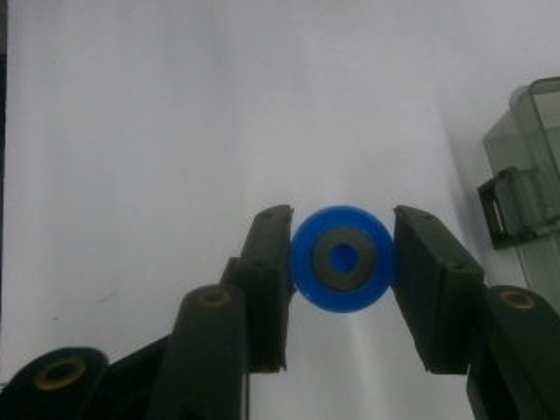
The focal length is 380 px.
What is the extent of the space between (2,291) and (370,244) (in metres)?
0.156

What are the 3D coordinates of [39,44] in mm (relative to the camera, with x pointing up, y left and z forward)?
(80, 115, 190)

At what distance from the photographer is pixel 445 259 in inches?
2.68

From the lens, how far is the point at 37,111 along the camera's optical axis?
7.14 inches

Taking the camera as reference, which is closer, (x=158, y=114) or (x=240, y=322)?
(x=240, y=322)

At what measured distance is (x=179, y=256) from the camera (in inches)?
6.29

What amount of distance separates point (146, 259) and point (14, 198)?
66mm

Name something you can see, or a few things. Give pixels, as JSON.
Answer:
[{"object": "small blue ring", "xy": [340, 261]}]

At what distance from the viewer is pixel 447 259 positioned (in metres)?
0.068

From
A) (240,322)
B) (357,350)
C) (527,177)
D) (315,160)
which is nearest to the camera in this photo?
(240,322)

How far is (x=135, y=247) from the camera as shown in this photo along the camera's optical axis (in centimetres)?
16.2

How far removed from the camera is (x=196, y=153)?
170 mm

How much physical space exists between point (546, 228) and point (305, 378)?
0.101 metres

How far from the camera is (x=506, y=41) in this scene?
17.4cm

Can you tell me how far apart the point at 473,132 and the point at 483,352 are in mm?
127

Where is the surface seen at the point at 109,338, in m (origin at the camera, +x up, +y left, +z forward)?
(-0.051, 0.067, 0.154)

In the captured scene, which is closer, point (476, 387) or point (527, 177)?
point (476, 387)

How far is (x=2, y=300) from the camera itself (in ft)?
0.530
